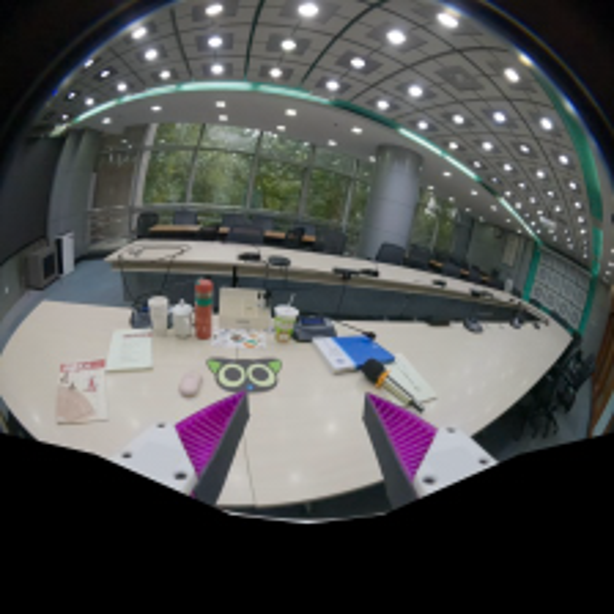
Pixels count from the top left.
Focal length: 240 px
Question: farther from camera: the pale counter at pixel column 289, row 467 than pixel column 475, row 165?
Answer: no

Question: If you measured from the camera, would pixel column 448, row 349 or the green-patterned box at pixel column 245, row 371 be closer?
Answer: green-patterned box at pixel column 245, row 371

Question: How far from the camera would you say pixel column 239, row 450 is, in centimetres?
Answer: 46.1

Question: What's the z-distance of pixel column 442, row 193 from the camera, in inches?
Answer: 232.2

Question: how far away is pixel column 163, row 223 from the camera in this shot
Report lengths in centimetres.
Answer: 444.3

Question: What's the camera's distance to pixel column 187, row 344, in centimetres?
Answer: 79.4

